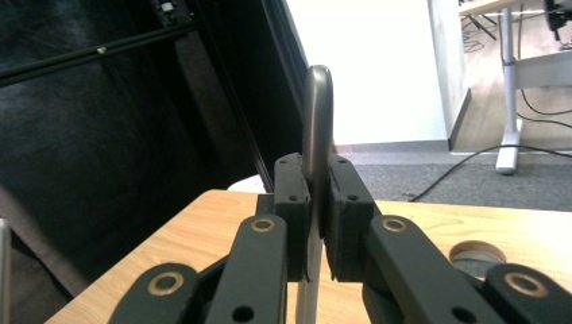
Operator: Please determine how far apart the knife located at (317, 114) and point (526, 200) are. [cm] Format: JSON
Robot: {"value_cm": 137.3}
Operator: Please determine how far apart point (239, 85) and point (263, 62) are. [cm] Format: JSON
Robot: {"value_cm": 19.4}
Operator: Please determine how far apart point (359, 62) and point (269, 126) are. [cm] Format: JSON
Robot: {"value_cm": 65.6}
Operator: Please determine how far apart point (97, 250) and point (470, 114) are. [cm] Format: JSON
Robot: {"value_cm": 214.1}
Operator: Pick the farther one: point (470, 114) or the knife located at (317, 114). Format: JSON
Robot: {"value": "point (470, 114)"}
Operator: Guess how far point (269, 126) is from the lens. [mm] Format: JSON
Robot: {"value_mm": 1528}
